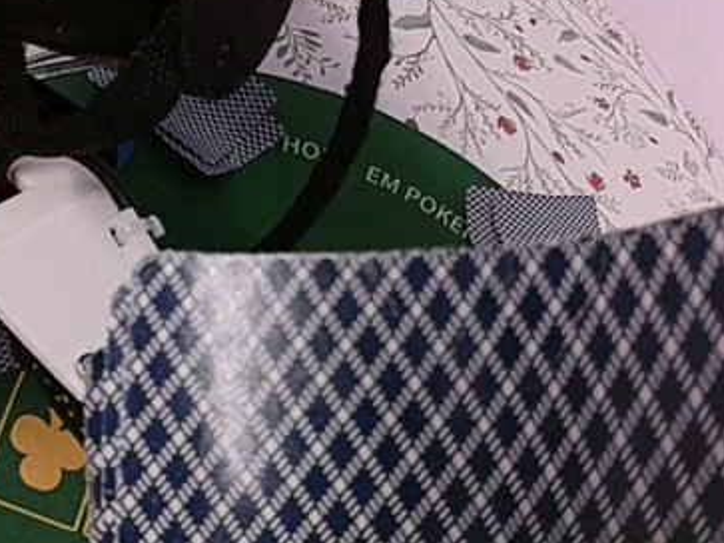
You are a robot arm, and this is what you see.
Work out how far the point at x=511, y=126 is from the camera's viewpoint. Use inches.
17.2 in.
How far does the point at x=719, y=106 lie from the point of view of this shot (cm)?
52.3 cm.
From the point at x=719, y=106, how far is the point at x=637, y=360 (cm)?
57.3 cm.
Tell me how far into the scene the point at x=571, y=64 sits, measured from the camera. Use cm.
50.2 cm.
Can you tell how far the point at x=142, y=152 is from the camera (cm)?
31.9 cm.
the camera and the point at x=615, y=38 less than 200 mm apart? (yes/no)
No.
